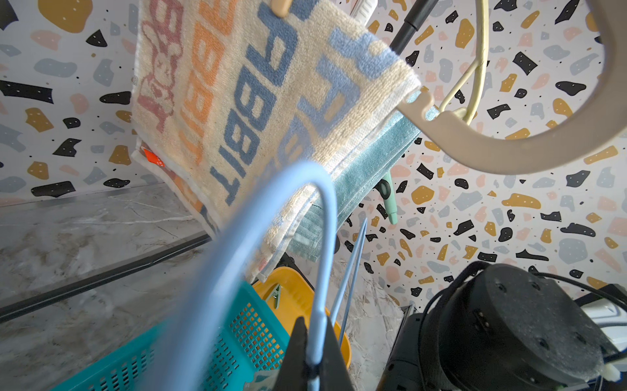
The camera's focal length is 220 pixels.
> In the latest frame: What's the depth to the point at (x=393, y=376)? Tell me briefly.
The camera is 7 in from the point at (x=393, y=376).
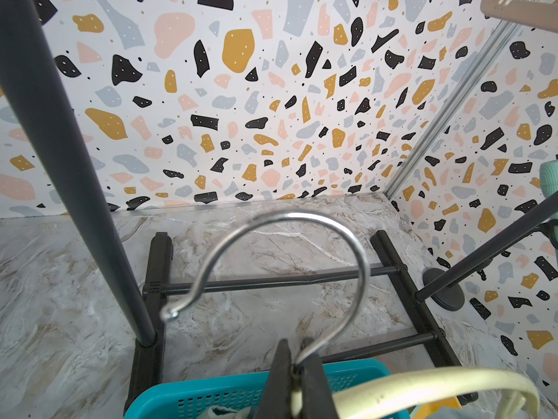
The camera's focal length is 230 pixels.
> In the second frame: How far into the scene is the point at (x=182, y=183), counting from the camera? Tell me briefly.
It's roughly 22 in from the lens.
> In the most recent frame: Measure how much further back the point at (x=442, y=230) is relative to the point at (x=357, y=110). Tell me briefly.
By about 5 in.
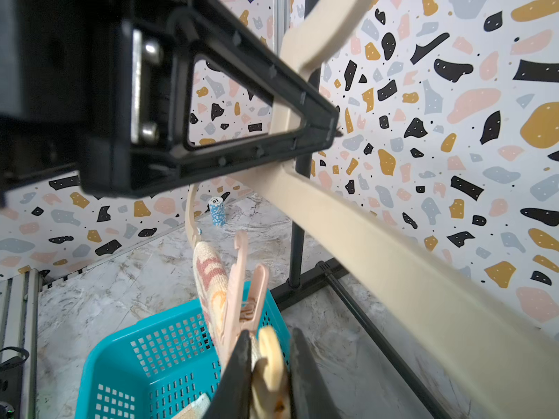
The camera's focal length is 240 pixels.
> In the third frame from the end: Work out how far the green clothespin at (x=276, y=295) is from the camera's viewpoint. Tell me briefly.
Maybe 20 in.
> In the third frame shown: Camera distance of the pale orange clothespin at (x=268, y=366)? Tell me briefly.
Around 3 in.
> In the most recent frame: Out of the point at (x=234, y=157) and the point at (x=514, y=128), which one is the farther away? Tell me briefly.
Looks like the point at (x=514, y=128).
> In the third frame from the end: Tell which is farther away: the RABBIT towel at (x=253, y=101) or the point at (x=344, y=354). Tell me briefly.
The point at (x=344, y=354) is more distant.
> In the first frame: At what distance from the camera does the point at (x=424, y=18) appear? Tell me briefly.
It's about 12 in away.
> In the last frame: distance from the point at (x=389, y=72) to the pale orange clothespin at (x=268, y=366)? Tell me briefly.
My estimate is 22 in.
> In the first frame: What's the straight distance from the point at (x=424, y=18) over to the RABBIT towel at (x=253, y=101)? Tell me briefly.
Estimated: 11 in.
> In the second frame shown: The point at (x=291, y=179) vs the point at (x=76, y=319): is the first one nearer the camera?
no
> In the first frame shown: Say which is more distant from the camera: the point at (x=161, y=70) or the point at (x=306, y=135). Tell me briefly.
The point at (x=161, y=70) is the more distant one.
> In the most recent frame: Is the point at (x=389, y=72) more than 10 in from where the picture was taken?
yes
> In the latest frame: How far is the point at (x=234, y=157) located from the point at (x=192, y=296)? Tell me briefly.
My estimate is 19 in.
